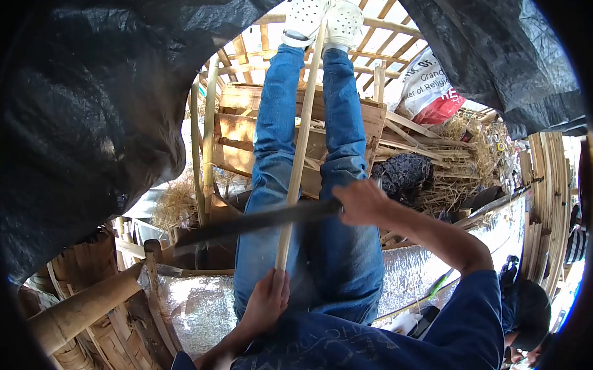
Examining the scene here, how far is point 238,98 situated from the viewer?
25.23 inches

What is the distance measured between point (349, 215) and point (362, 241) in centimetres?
8.2

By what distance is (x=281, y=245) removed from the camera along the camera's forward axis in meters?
0.323

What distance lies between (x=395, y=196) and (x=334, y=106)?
19.62 inches

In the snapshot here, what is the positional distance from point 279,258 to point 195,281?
0.321 meters

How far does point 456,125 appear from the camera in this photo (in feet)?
3.097

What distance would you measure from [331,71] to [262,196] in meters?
0.405

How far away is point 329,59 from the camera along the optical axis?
0.493 metres

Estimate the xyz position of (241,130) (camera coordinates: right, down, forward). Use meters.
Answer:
(-0.194, -0.196, 0.660)

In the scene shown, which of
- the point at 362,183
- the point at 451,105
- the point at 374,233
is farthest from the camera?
the point at 451,105

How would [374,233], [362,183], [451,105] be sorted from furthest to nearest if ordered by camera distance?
1. [451,105]
2. [374,233]
3. [362,183]

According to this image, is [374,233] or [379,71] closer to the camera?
[374,233]

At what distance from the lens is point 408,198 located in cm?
82.8

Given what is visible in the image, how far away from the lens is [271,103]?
17.71 inches

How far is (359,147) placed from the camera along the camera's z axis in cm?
46.1

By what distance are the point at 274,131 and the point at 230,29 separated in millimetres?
385

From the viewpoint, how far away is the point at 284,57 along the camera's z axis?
0.452 metres

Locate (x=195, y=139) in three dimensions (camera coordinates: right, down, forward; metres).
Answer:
(-0.365, -0.163, 0.626)

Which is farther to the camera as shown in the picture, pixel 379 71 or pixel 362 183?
pixel 379 71

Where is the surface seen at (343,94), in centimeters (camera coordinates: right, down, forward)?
(12.8, -24.4, 47.7)

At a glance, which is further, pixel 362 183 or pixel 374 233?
pixel 374 233

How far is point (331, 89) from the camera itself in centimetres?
50.4

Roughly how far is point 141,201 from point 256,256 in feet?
3.155
